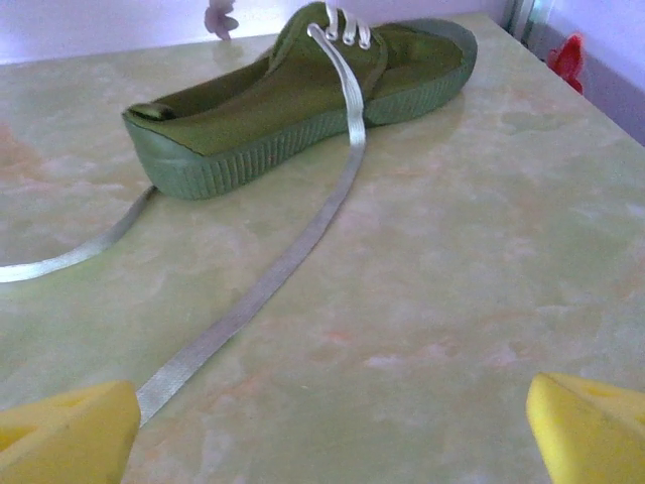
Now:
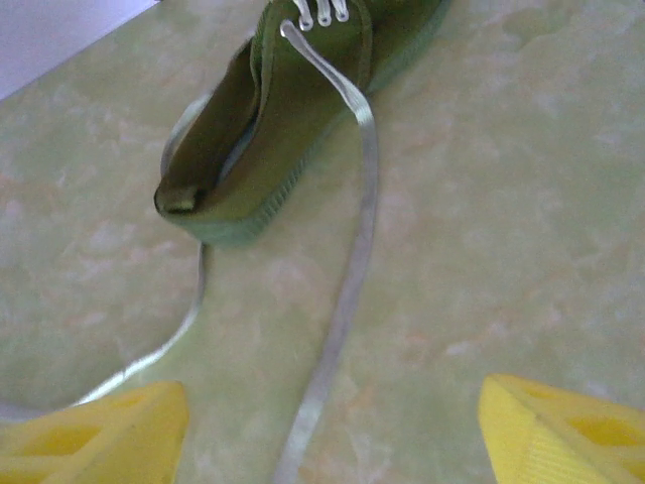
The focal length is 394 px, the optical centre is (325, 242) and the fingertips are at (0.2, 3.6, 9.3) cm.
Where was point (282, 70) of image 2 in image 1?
[297, 58]
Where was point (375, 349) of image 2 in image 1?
[283, 336]
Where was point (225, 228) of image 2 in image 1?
[179, 158]
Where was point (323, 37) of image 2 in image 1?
[342, 51]
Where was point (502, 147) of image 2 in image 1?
[481, 194]
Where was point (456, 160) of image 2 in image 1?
[433, 193]
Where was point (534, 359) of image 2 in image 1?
[474, 399]
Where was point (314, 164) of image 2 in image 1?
[294, 161]
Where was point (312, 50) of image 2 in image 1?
[328, 43]
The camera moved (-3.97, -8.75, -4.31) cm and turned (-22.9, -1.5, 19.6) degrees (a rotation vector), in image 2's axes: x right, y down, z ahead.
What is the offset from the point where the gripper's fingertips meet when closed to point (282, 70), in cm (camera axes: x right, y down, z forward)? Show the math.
In image 1: (297, 58)
Lens distortion: small
With the camera's turn undone = (297, 58) rotated by (22.9, 1.5, -19.6) degrees = (187, -160)
Parallax in y = -160 - 70 = -230 px
Pixels from centre = -160 - 242 = -402 px
Depth = (focal length * move down - pixels from centre * move ahead) / parallax = (394 * (-8.75) - (-402) * (-4.31)) / (-230) = (-3447.5 - 1732.62) / (-230) = -5180.12 / (-230) = 22.5 cm
Right of the camera = (x - centre x) * depth / focal length = (282 - 325) * 22.5 / 394 = -2.5 cm
Down from the camera = (y - centre y) * depth / focal length = (70 - 242) * 22.5 / 394 = -9.8 cm
Offset = (right, down, depth) - fingertips = (-2.5, -9.8, 22.5) - (0.2, 3.6, 9.3) = (-2.7, -13.4, 13.2) cm
Would the fingertips close on that exact spot? no
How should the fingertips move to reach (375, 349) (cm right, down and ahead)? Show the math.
In image 1: (283, 336)
Lens distortion: small
With the camera's turn undone = (283, 336) rotated by (22.9, 1.5, -19.6) degrees = (301, 186)
Parallax in y = 186 - 349 = -163 px
Pixels from centre = 186 - 242 = -56 px
Depth = (focal length * move down - pixels from centre * move ahead) / parallax = (394 * (-8.75) - (-56) * (-4.31)) / (-163) = (-3447.5 - 241.36) / (-163) = -3688.86 / (-163) = 22.6 cm
Right of the camera = (x - centre x) * depth / focal length = (375 - 325) * 22.6 / 394 = 2.9 cm
Down from the camera = (y - centre y) * depth / focal length = (349 - 242) * 22.6 / 394 = 6.1 cm
Offset = (right, down, depth) - fingertips = (2.9, 6.1, 22.6) - (0.2, 3.6, 9.3) = (2.7, 2.5, 13.3) cm
Would the fingertips close on that exact spot? no
